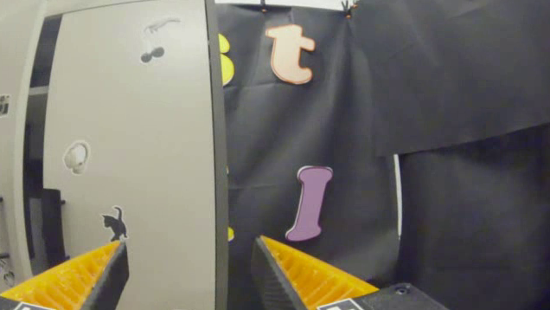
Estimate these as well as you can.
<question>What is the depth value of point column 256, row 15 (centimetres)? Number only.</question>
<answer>99.4</answer>
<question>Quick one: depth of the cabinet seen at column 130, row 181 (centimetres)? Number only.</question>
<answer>32.7</answer>
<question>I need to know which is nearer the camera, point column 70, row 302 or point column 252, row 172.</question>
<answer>point column 70, row 302</answer>
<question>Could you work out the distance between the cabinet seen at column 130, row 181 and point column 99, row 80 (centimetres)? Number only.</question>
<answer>17.4</answer>
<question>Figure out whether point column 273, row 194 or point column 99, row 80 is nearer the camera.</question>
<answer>point column 99, row 80</answer>
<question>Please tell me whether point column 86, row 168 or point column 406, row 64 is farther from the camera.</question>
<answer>point column 406, row 64</answer>
